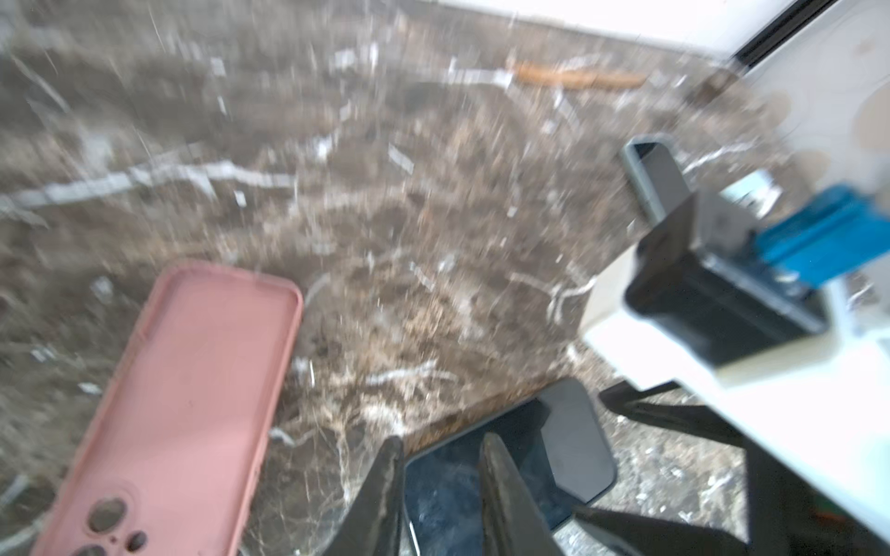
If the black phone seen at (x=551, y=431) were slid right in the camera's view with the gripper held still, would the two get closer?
No.
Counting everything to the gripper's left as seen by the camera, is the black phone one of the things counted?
No.
